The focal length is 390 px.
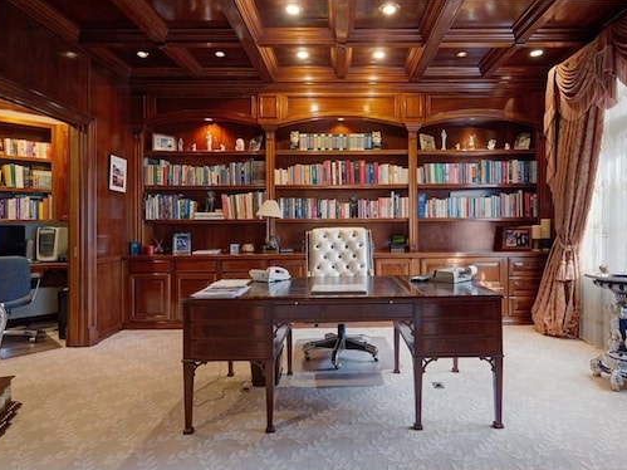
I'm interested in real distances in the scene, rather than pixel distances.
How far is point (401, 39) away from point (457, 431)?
325 centimetres

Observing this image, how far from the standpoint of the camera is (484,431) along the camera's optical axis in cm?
213

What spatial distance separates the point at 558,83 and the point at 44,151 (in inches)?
236

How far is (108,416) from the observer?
8.34 feet

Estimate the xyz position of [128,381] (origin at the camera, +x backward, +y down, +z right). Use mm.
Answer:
(-3101, 1091, -1365)

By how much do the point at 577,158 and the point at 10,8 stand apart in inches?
196

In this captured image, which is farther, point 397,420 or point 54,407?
point 54,407

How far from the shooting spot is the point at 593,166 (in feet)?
11.3

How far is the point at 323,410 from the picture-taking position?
2474 mm

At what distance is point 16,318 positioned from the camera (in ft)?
16.6

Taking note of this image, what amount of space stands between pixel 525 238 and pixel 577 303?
1012 mm

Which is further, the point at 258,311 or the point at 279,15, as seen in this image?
the point at 279,15

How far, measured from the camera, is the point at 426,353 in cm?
216

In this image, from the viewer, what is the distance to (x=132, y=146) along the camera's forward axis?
4786 millimetres

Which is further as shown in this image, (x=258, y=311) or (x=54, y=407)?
(x=54, y=407)

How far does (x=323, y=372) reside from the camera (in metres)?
3.12

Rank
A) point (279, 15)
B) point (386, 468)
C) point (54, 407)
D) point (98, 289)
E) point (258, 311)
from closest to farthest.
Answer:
point (386, 468)
point (258, 311)
point (54, 407)
point (279, 15)
point (98, 289)

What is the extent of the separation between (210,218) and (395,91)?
266cm

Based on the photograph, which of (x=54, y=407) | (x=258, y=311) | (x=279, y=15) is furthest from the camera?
(x=279, y=15)

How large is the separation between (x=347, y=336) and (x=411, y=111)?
8.81 feet

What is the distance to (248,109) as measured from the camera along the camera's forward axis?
472 centimetres

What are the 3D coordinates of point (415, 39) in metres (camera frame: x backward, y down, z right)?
(-3.56, -1.83, 0.96)

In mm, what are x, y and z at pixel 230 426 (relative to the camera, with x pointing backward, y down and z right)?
(-2337, 1099, -467)
